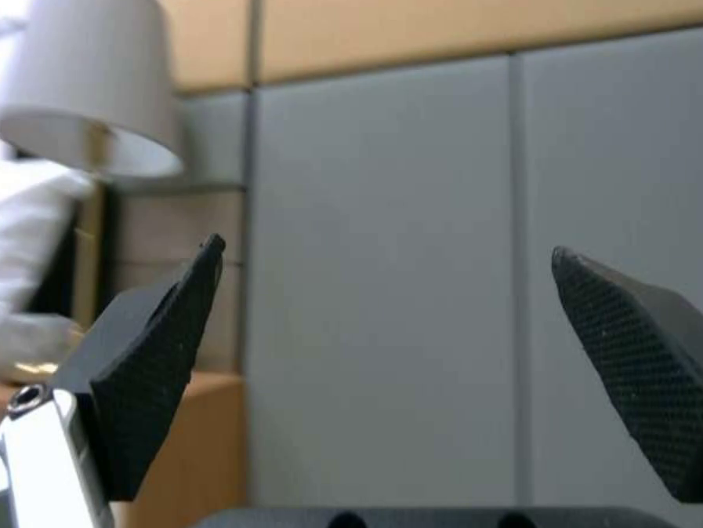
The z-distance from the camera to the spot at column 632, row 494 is 62.2 centimetres.
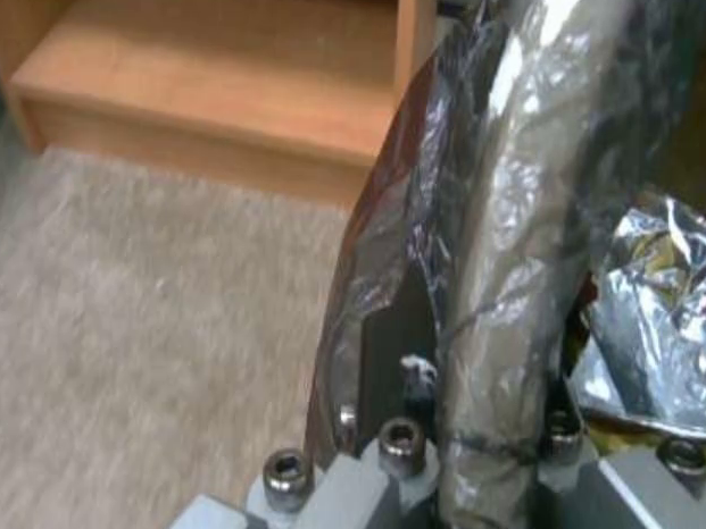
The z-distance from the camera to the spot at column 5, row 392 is 44.9 centimetres.
